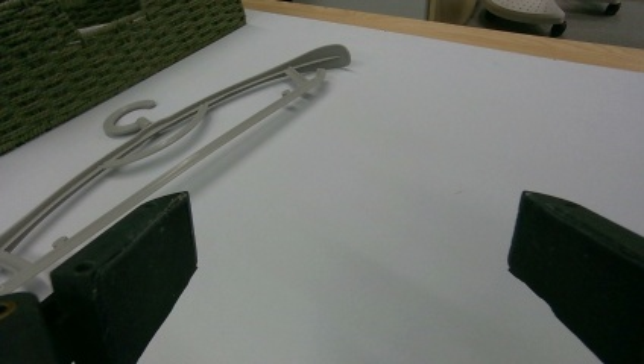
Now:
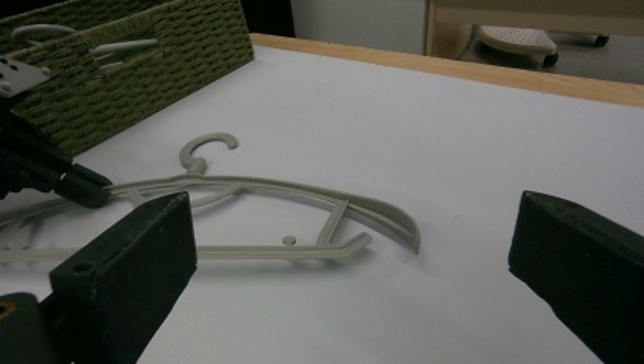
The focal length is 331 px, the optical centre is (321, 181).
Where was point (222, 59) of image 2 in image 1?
[211, 23]
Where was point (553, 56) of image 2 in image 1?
[561, 26]
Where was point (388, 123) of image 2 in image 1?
[386, 92]
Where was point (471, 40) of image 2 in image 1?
[476, 8]
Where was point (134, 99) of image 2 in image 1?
[116, 66]
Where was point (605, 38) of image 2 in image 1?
[616, 6]
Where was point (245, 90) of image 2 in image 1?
[235, 57]
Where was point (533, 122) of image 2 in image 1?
[542, 91]
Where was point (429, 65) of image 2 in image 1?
[432, 31]
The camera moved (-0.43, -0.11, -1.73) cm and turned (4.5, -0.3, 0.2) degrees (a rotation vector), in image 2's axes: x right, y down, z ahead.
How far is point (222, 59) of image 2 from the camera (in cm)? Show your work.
In image 1: (211, 23)
Lens distortion: small
Corrected for the turn = (211, 23) rotated by (-4.5, 0.3, -0.2) degrees = (216, 54)
Shift in x = 216 − 222 = -6 px, too small to triangulate
Depth ≈ 51.4 cm
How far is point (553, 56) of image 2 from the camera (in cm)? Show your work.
In image 1: (561, 26)
Lens distortion: small
Corrected for the turn = (561, 26) rotated by (-4.5, 0.3, -0.2) degrees = (555, 55)
Shift in x = 555 − 553 = 2 px, too small to triangulate
Depth ≈ 159.6 cm
